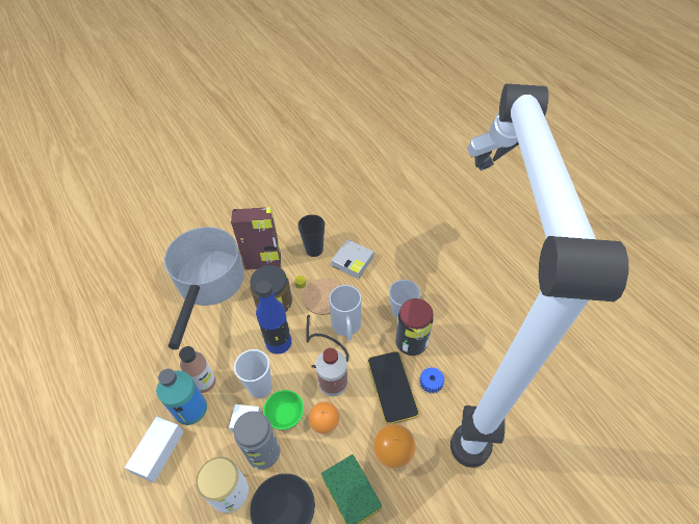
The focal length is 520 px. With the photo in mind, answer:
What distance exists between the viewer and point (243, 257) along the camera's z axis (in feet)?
4.185

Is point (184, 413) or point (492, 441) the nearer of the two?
point (492, 441)

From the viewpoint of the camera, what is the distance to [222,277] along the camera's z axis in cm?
119.6

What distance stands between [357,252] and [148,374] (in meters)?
0.559

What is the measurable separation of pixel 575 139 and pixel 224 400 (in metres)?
1.280

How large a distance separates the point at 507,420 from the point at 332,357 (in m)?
0.397

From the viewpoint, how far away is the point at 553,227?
54.7 cm

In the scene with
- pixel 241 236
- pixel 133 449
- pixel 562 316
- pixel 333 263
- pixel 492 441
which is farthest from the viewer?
pixel 333 263

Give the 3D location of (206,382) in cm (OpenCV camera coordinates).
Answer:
(-30.0, 25.2, 110.0)

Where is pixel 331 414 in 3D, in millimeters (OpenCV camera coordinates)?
(-36, 305, 1037)

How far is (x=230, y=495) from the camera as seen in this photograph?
911 millimetres

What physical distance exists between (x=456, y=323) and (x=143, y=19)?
1.718 m

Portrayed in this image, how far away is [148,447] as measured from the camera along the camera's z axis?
1018 mm

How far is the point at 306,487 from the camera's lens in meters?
0.983

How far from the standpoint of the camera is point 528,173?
671mm

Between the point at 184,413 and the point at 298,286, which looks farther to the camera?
the point at 298,286

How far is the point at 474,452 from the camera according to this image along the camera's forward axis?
995 millimetres
